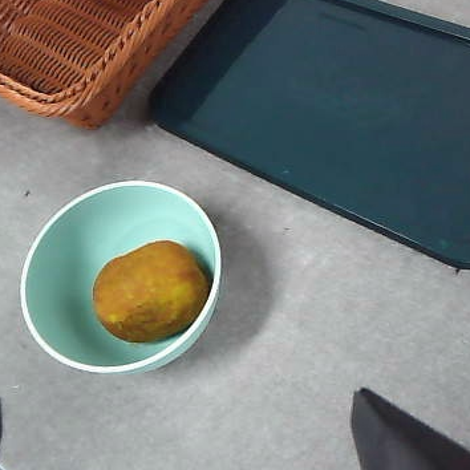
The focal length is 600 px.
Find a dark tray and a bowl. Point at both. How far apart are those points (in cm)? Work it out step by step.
Dark tray: pixel (426, 128), depth ~ 39.0 cm
Bowl: pixel (122, 215), depth ~ 38.6 cm
Gap across the image ~ 20.5 cm
Depth gap = 39.0 - 38.6 = 0.4 cm
Distance = sqrt(gap across the image**2 + depth gap**2) = sqrt(20.5**2 + 0.4**2) = 20.5 cm
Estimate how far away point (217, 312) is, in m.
0.377
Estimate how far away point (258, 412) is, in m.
0.344
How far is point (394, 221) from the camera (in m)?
0.367
